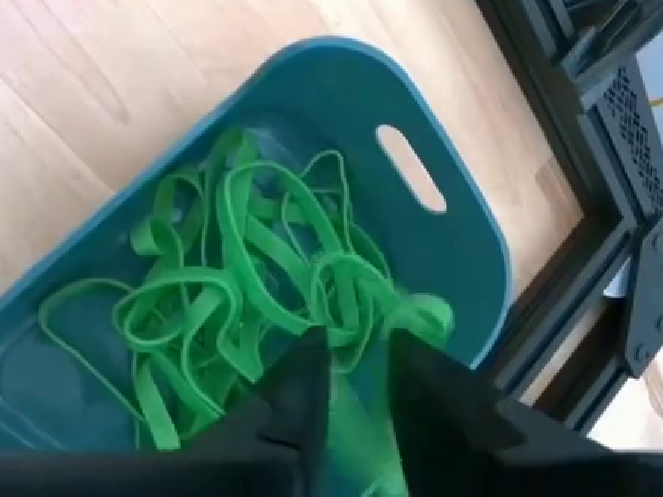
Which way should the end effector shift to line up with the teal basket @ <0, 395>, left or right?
left
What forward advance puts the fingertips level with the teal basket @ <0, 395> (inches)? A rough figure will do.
1
